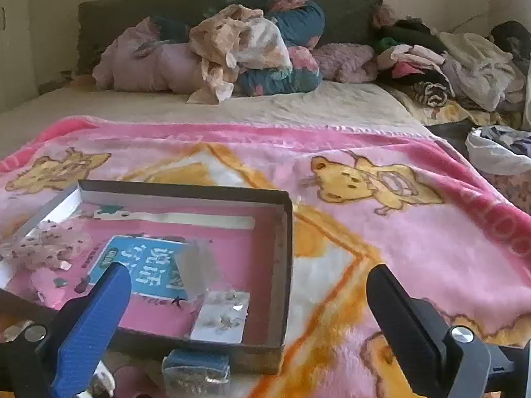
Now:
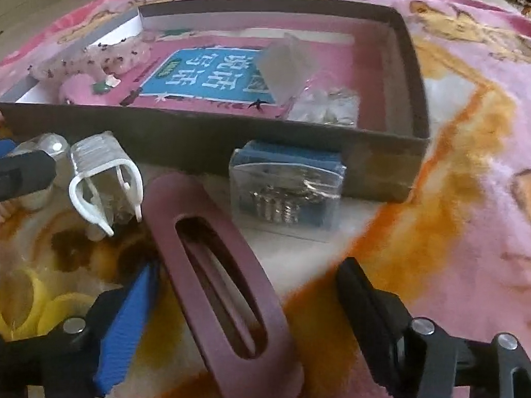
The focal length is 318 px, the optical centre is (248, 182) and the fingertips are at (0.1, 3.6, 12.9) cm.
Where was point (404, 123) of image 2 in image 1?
[277, 323]
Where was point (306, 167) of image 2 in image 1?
[206, 368]
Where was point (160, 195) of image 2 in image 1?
[123, 382]
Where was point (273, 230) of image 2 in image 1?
[193, 397]
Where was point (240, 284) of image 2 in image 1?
out of view
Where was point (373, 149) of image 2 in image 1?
[248, 353]
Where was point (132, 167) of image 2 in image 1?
[106, 372]
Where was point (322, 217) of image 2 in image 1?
[221, 390]
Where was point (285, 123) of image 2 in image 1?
[192, 341]
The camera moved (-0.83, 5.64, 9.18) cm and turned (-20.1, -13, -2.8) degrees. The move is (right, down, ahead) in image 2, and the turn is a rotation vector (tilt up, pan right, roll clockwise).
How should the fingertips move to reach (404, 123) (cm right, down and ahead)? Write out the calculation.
Same point in image 1: (277, 323)
Lens distortion: too large to triangulate
Depth ≈ 15.2 cm
Right of the camera ≈ 8.3 cm
Down from the camera ≈ -3.1 cm
Offset = (right, down, depth) - fingertips = (8.3, -3.1, 15.2) - (0.1, 3.6, 12.9) = (8.2, -6.7, 2.3) cm
Between the fingers? no
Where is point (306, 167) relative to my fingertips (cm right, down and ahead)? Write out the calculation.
Same point in image 1: (206, 368)
Lens distortion: too large to triangulate
Depth ≈ 11.7 cm
Right of the camera = (x - centre x) × depth / focal length = (306 - 248) × 11.7 / 318 = 2.1 cm
Down from the camera = (y - centre y) × depth / focal length = (167 - 182) × 11.7 / 318 = -0.6 cm
Offset = (right, down, depth) - fingertips = (2.1, -0.6, 11.7) - (0.1, 3.6, 12.9) = (2.0, -4.2, -1.2) cm
Between the fingers? no
